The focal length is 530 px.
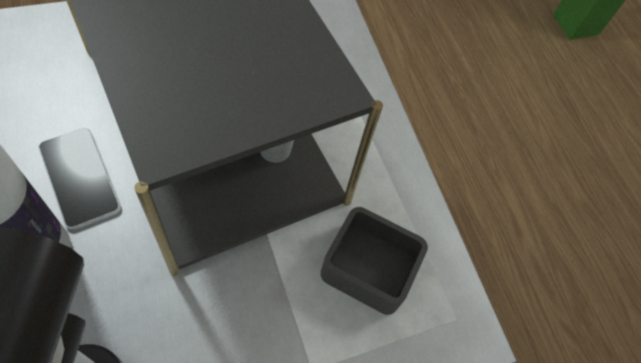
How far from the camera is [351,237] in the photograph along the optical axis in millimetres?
745

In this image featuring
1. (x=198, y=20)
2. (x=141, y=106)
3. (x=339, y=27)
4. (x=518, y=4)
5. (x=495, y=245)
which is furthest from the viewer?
(x=518, y=4)

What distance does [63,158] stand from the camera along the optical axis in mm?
756

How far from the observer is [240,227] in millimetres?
726

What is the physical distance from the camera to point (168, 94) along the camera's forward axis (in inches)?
21.83

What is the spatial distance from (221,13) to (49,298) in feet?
1.347

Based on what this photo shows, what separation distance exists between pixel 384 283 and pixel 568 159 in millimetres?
1182

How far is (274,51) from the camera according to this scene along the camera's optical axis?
23.55 inches

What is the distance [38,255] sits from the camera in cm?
30.5

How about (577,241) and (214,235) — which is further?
(577,241)

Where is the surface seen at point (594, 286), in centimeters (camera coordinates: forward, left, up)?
(145.4, -74.9, -28.8)

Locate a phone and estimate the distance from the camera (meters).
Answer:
(78,178), 0.743 meters

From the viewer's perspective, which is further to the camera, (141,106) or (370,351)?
(370,351)

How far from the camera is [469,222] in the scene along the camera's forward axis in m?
1.513

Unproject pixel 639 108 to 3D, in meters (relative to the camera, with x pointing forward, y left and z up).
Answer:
(1.794, -1.074, 0.246)

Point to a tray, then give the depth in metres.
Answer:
(373, 260), 0.732 metres

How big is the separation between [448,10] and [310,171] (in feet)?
4.555

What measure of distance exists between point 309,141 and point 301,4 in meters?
0.226

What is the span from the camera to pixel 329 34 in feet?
2.034
